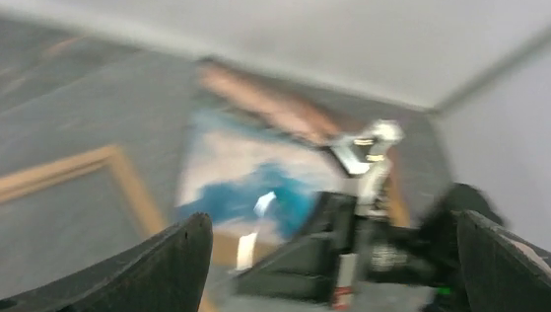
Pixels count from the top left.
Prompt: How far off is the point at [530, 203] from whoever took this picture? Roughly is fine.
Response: roughly 840 mm

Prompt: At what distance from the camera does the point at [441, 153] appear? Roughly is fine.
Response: roughly 990 mm

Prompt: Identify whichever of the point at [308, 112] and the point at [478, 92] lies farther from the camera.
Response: the point at [478, 92]

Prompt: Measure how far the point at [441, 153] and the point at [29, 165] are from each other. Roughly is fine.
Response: roughly 822 mm

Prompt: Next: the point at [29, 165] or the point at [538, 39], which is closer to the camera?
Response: the point at [29, 165]

